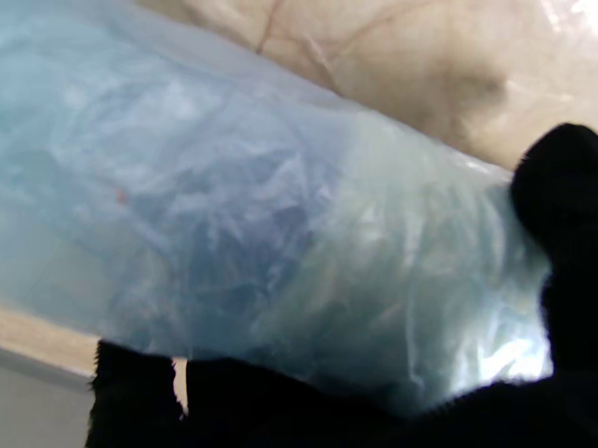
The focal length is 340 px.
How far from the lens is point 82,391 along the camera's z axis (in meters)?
0.361

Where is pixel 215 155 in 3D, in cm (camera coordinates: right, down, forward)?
(-1.9, -1.6, 7.7)

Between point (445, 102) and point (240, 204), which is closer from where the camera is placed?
point (240, 204)

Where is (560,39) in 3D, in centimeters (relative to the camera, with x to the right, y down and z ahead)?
(7.0, -4.9, 9.2)

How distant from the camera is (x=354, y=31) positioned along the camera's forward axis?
9.3 centimetres

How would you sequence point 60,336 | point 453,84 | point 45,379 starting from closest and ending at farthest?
point 453,84
point 60,336
point 45,379

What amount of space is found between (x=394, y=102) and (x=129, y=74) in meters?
0.076

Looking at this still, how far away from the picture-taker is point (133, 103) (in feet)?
0.246

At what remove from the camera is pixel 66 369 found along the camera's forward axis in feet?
1.144

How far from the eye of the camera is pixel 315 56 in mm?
98

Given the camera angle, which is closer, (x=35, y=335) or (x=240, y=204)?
(x=240, y=204)

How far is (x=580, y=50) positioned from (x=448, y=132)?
0.125 ft

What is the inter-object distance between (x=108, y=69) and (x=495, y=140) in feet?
0.383

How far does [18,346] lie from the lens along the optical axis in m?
0.308

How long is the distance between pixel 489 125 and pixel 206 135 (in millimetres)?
91

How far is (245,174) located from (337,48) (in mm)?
48

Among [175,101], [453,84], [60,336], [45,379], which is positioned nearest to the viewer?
[175,101]

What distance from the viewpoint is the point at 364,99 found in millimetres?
107

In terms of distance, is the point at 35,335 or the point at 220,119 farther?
the point at 35,335

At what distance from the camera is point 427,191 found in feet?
0.272

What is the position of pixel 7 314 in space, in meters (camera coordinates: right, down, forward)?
(-0.225, 0.070, 0.253)

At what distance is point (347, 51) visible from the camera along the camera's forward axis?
0.318ft
